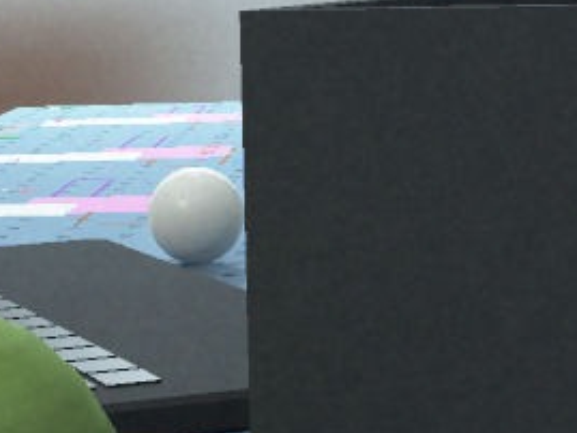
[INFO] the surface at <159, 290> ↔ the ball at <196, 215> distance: 11.8 cm.
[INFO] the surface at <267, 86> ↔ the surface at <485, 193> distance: 4.4 cm.
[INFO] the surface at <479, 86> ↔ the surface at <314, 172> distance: 3.4 cm.
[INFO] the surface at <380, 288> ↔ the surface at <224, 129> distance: 111.1 cm.
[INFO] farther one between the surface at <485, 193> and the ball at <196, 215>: The ball at <196, 215>.
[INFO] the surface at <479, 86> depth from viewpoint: 35.4 cm.
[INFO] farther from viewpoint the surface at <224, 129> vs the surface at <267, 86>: The surface at <224, 129>.
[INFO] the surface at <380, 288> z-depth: 36.7 cm.
